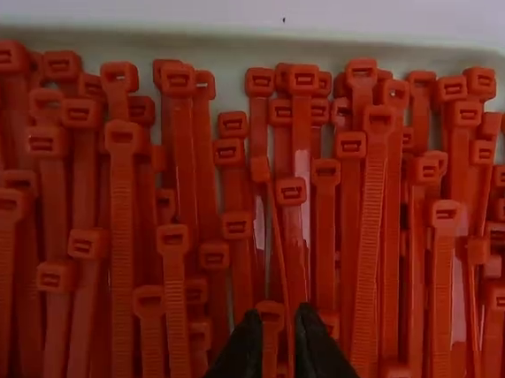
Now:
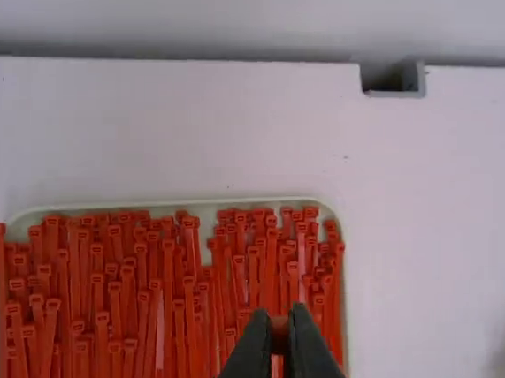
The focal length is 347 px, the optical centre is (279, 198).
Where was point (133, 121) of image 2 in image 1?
out of view
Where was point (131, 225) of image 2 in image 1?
[26, 83]
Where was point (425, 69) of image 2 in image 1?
out of view
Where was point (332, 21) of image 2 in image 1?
out of view
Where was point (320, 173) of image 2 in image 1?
[491, 6]
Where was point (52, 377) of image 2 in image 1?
out of view
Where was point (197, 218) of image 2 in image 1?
[206, 74]
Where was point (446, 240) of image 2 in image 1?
out of view
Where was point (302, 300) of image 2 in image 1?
[456, 298]
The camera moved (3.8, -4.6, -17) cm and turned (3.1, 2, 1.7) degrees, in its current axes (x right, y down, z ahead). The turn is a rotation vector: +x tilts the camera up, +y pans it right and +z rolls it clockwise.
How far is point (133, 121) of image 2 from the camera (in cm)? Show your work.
In image 1: out of view, so can't triangulate
Estimated depth ≈ 27.9 cm
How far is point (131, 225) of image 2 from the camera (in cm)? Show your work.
In image 1: (26, 83)
Lens distortion: small
Corrected for the turn = (26, 83) rotated by (-3.1, -2, -1.7) degrees = (8, 108)
Shift in x = 8 − 131 = -123 px
Pixels from centre = 8 − 279 = -271 px
Depth = (focal length × move right − pixels from centre × move ahead) ÷ shift = (347 × 3.8 − (-271) × (-17)) ÷ (-123) = (1318.6 − 4607) ÷ (-123) = -3288.4 ÷ (-123) = 26.7 cm
